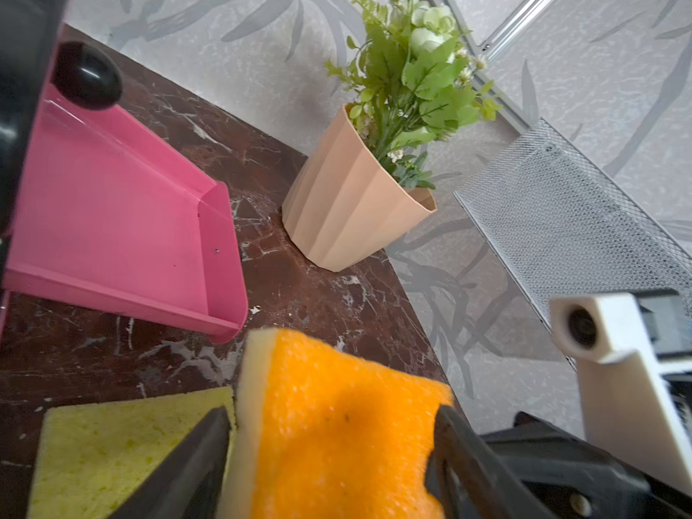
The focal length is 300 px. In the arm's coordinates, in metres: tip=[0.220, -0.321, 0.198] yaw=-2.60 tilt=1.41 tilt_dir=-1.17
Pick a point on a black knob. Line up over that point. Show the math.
Black knob: at (85, 77)
Where the gripper would land: (315, 429)
Error right in the image ≈ -0.138 m
Error up in the image ≈ 0.126 m
Image right, in the arm's axes = (cos(yaw), sin(yaw)) = (cos(-2.60), sin(-2.60)) = (-0.857, -0.516)
Image up, in the arm's axes = (-sin(yaw), cos(yaw)) = (0.516, -0.857)
Move = error right · image right + error up · image up = -0.138 · (-0.857, -0.516) + 0.126 · (0.516, -0.857) = (0.183, -0.037) m
Target = tip + move = (0.220, -0.321) + (0.183, -0.037) = (0.403, -0.358) m
Length of the move = √(0.183² + (-0.037)²) = 0.187 m
Already lined up (within 0.02 m)? 0.187 ≥ 0.02, so no
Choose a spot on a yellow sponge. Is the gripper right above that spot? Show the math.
Yellow sponge: at (106, 444)
Where the gripper would land: (315, 429)
Error right in the image ≈ -0.033 m
Error up in the image ≈ 0.033 m, ignoring height (the point only appears below the landing spot because of the viewpoint)
Image right, in the arm's axes = (cos(yaw), sin(yaw)) = (cos(-2.60), sin(-2.60)) = (-0.857, -0.516)
Image up, in the arm's axes = (-sin(yaw), cos(yaw)) = (0.516, -0.857)
Move = error right · image right + error up · image up = -0.033 · (-0.857, -0.516) + 0.033 · (0.516, -0.857) = (0.045, -0.011) m
Target = tip + move = (0.220, -0.321) + (0.045, -0.011) = (0.265, -0.332) m
Length of the move = √(0.045² + (-0.011)²) = 0.046 m
Lined up (within 0.02 m)? 0.046 ≥ 0.02, so no
